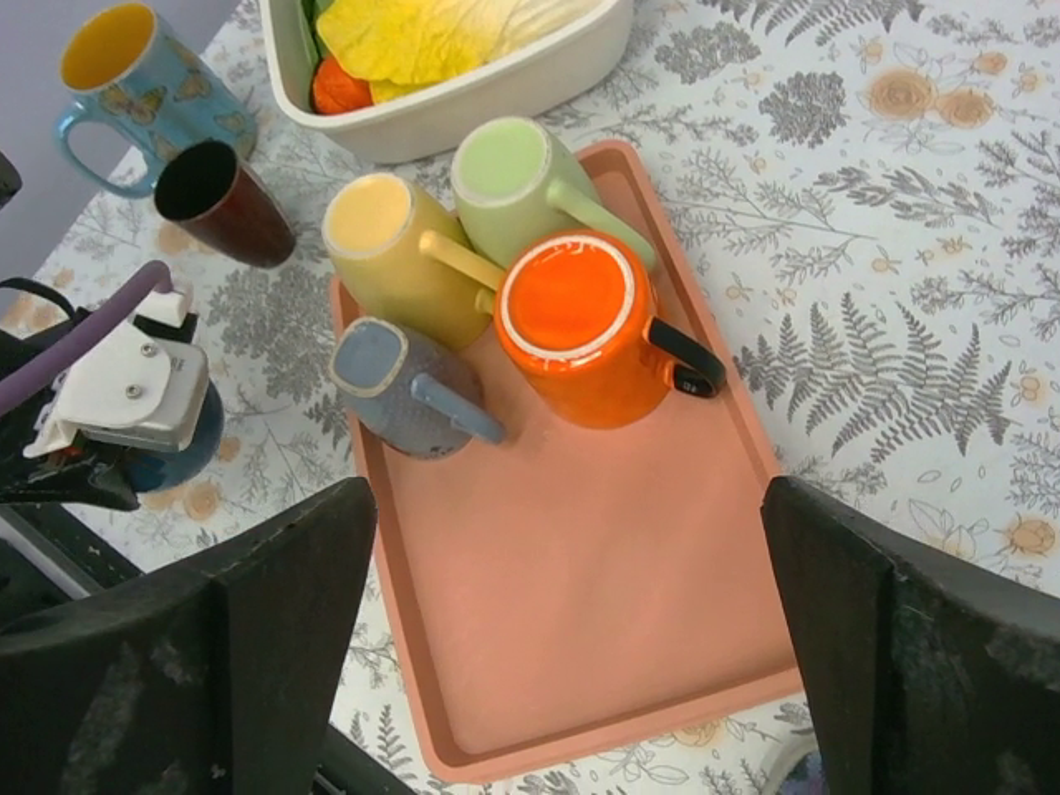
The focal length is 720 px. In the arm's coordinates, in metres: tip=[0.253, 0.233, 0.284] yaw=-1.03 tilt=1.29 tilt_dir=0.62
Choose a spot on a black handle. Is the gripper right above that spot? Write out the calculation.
Black handle: at (698, 376)
Spot straight below the gripper: (703, 623)
Offset right in the picture ≈ 0.009 m
Offset up in the picture ≈ 0.128 m
Picture right, in the arm's axes = (cos(yaw), sin(yaw)) = (cos(-1.03), sin(-1.03)) = (0.515, -0.857)
Picture up, in the arm's axes = (-sin(yaw), cos(yaw)) = (0.857, 0.515)
Move = offset right * picture right + offset up * picture up = 0.009 * (0.515, -0.857) + 0.128 * (0.857, 0.515) = (0.114, 0.058) m
Target = tip + move = (0.253, 0.233) + (0.114, 0.058) = (0.367, 0.291) m
Length of the move = sqrt(0.114^2 + 0.058^2) = 0.128 m
Lined up (within 0.02 m)? 0.128 >= 0.02, so no
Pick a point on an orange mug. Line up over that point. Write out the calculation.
Orange mug: at (602, 356)
Spot straight below the gripper: (703, 623)
Offset right in the picture ≈ -0.031 m
Offset up in the picture ≈ 0.115 m
Picture right, in the arm's axes = (cos(yaw), sin(yaw)) = (cos(-1.03), sin(-1.03)) = (0.515, -0.857)
Picture up, in the arm's axes = (-sin(yaw), cos(yaw)) = (0.857, 0.515)
Move = offset right * picture right + offset up * picture up = -0.031 * (0.515, -0.857) + 0.115 * (0.857, 0.515) = (0.083, 0.086) m
Target = tip + move = (0.253, 0.233) + (0.083, 0.086) = (0.336, 0.319) m
Length of the move = sqrt(0.083^2 + 0.086^2) = 0.120 m
Already lined up (within 0.02 m)? 0.120 >= 0.02, so no
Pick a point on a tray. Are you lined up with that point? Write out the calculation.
Tray: at (582, 597)
Spot straight below the gripper: (703, 623)
Offset right in the picture ≈ -0.066 m
Offset up in the picture ≈ 0.015 m
Picture right, in the arm's axes = (cos(yaw), sin(yaw)) = (cos(-1.03), sin(-1.03)) = (0.515, -0.857)
Picture up, in the arm's axes = (-sin(yaw), cos(yaw)) = (0.857, 0.515)
Move = offset right * picture right + offset up * picture up = -0.066 * (0.515, -0.857) + 0.015 * (0.857, 0.515) = (-0.021, 0.064) m
Target = tip + move = (0.253, 0.233) + (-0.021, 0.064) = (0.232, 0.297) m
Length of the move = sqrt((-0.021)^2 + 0.064^2) = 0.067 m
Lined up (within 0.02 m)? 0.067 >= 0.02, so no
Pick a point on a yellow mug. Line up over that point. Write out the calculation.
Yellow mug: at (421, 282)
Spot straight below the gripper: (703, 623)
Offset right in the picture ≈ -0.134 m
Offset up in the picture ≈ 0.177 m
Picture right, in the arm's axes = (cos(yaw), sin(yaw)) = (cos(-1.03), sin(-1.03)) = (0.515, -0.857)
Picture up, in the arm's axes = (-sin(yaw), cos(yaw)) = (0.857, 0.515)
Move = offset right * picture right + offset up * picture up = -0.134 * (0.515, -0.857) + 0.177 * (0.857, 0.515) = (0.083, 0.206) m
Target = tip + move = (0.253, 0.233) + (0.083, 0.206) = (0.336, 0.439) m
Length of the move = sqrt(0.083^2 + 0.206^2) = 0.222 m
Already lined up (within 0.02 m)? 0.222 >= 0.02, so no
